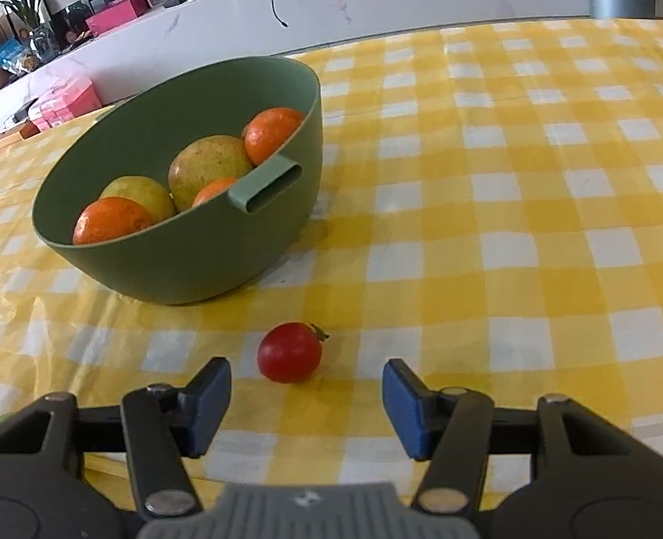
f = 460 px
true distance pixel (196, 192) to pixel (139, 124) (centimeters) = 11.8
straight-line distance pixel (316, 169) to pixel (450, 230) (centimeters) = 8.3
pixel (450, 230) distance from lens (centimeters) = 25.9
less depth (pixel (637, 271) vs pixel (196, 192)) = pixel (637, 271)
pixel (316, 169) observed depth (centimeters) = 25.4
measured depth of pixel (557, 10) (centimeters) = 133.5
d(pixel (398, 83), pixel (557, 10)) (centimeters) = 142.7
